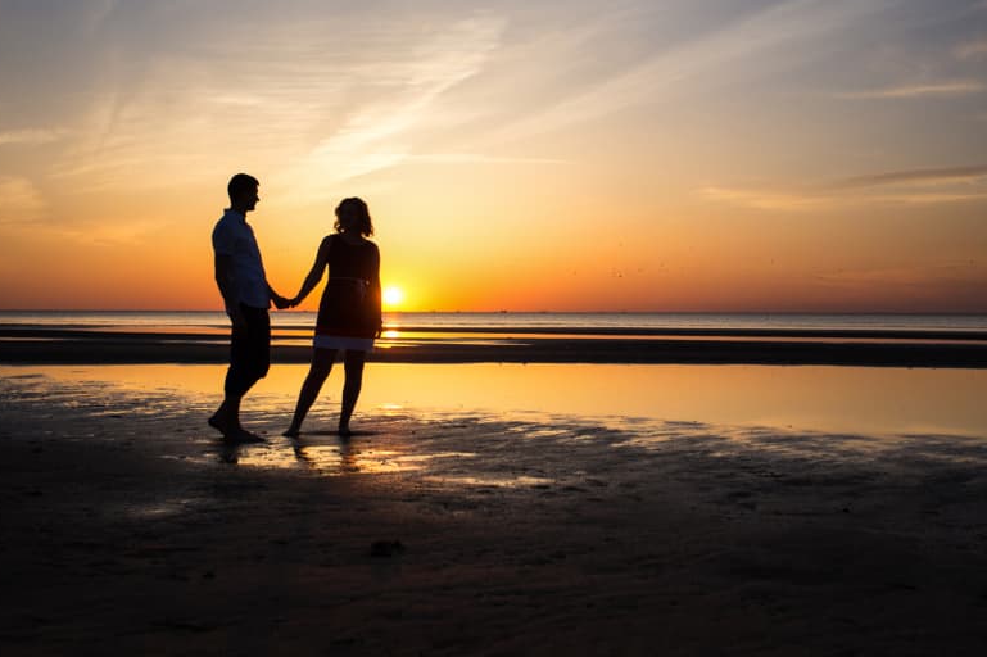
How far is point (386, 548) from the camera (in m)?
4.605
